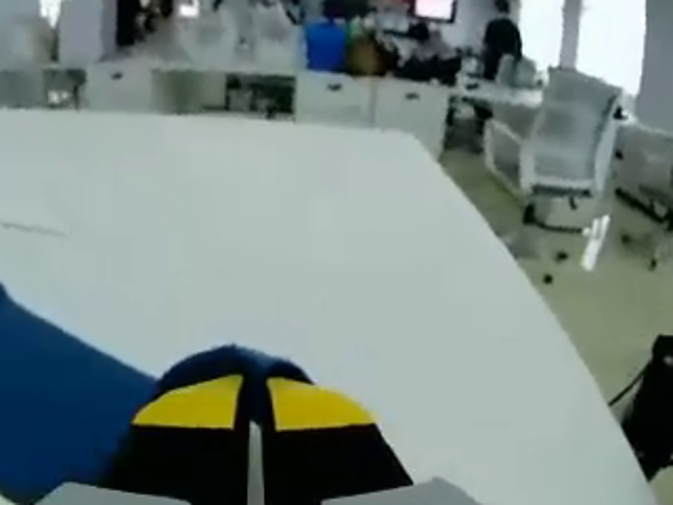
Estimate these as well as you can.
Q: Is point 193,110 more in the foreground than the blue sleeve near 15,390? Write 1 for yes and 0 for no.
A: 0
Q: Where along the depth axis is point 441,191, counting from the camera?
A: 654 mm.
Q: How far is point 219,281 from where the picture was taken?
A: 375 mm.
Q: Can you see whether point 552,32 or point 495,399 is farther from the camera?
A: Point 552,32.
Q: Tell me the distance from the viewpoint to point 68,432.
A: 203 mm.
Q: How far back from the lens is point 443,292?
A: 404 mm.
